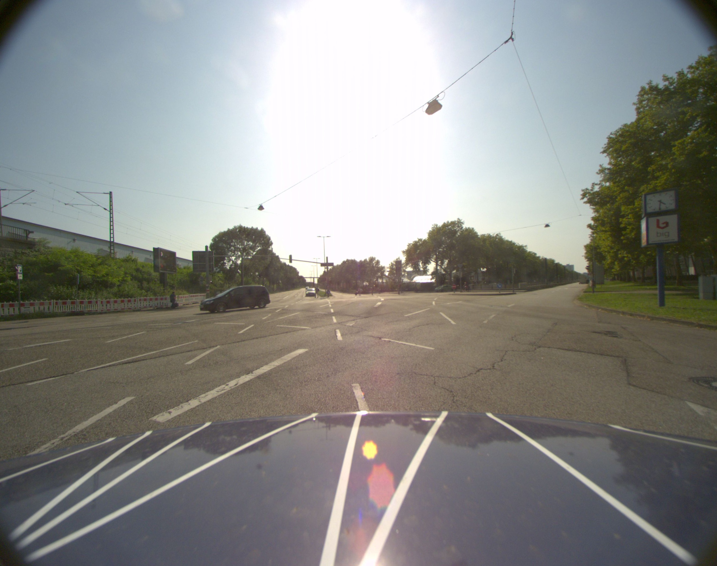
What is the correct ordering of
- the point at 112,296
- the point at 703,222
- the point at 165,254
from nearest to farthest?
the point at 703,222
the point at 112,296
the point at 165,254

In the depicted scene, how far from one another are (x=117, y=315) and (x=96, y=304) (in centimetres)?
175

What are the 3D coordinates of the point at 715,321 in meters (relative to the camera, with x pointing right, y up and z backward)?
(12.06, -1.19, -8.54)

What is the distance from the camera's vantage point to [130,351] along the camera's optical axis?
6565 mm

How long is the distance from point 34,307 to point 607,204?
4411cm

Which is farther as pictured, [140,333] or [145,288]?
[145,288]

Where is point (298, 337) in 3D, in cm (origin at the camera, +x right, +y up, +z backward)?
(-189, -159, -772)

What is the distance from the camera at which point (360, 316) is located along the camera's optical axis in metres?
11.8

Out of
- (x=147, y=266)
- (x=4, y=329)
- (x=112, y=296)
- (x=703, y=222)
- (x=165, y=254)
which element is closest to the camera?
(x=4, y=329)

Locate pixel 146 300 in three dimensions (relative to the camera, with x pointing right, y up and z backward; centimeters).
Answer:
(-1811, -127, -2136)

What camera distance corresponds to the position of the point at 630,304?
44.0ft

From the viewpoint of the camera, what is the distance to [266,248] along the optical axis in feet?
149

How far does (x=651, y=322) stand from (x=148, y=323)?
851 inches

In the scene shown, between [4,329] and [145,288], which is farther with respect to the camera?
[145,288]

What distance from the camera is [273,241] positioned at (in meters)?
47.0

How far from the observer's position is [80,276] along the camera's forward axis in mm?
20731

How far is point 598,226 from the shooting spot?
72.3 ft

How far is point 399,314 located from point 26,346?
41.6 ft

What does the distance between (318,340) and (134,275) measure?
29.7 m

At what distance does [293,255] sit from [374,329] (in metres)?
29.6

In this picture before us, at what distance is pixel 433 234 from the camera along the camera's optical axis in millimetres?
62376

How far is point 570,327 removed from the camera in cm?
856

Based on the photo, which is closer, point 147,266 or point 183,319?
point 183,319
